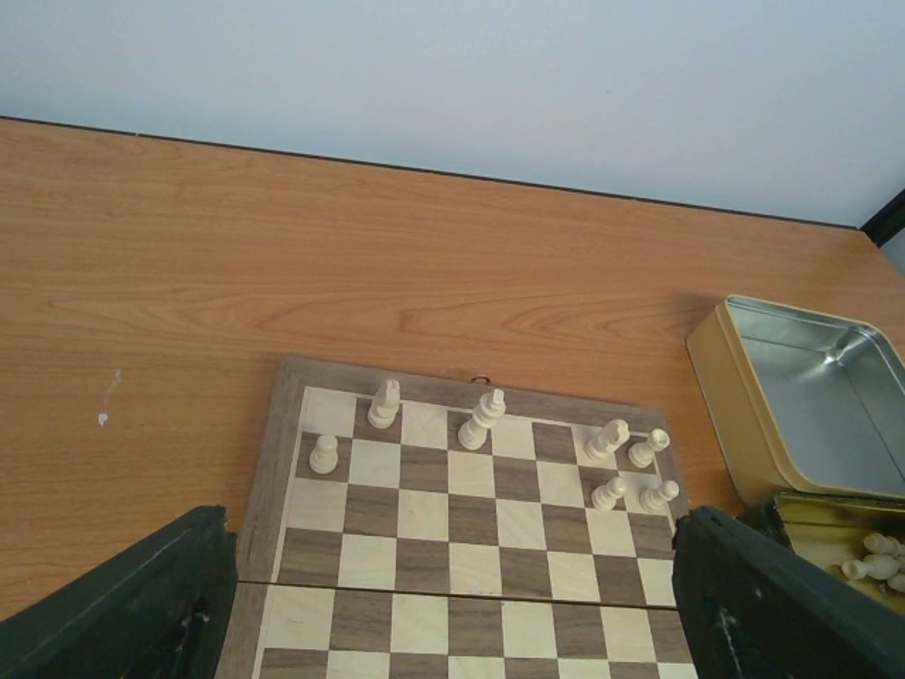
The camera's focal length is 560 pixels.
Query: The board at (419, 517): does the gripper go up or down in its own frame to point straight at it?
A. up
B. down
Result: B
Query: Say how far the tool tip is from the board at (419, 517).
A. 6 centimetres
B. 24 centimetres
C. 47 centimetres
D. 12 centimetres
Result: B
